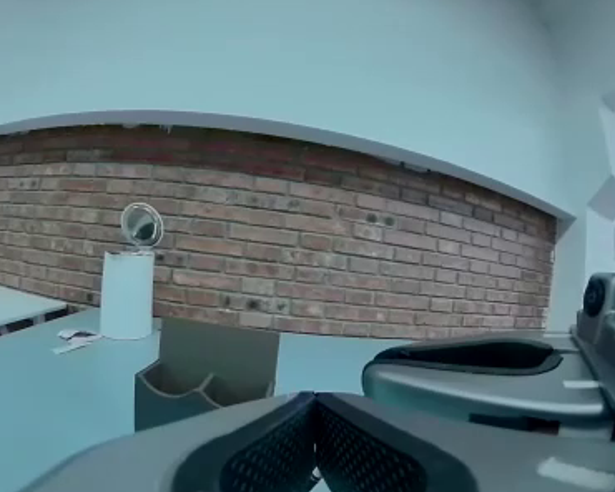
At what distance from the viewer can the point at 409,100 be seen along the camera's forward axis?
78.3 centimetres

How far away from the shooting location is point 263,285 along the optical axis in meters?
0.803

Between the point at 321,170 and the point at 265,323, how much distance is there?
0.554m

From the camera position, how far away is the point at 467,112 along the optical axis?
2.690 ft

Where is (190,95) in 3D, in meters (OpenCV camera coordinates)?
(-0.354, -0.468, 0.682)

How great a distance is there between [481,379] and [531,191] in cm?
120.1

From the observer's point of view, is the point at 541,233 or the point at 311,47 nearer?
the point at 311,47

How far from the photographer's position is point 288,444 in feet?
0.240

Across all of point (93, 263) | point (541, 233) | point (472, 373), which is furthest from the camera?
point (541, 233)

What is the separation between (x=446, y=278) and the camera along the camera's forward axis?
898 millimetres

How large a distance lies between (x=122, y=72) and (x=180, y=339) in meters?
0.927

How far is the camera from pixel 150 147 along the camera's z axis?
2.557ft

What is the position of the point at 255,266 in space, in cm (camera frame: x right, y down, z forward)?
(-17.1, 6.6, 80.4)

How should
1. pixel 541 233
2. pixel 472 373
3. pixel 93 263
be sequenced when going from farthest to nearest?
1. pixel 541 233
2. pixel 93 263
3. pixel 472 373

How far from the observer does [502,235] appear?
95.6cm

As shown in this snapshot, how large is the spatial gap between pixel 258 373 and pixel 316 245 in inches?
23.31

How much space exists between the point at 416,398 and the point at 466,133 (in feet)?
3.358

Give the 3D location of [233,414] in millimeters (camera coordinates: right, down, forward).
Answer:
(-27, 61, 77)

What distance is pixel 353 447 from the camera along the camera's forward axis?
0.069 metres

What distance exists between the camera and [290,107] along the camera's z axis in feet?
2.368

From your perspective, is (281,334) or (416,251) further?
(416,251)

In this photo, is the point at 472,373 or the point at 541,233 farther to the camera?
the point at 541,233

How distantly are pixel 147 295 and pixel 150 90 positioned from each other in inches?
24.94
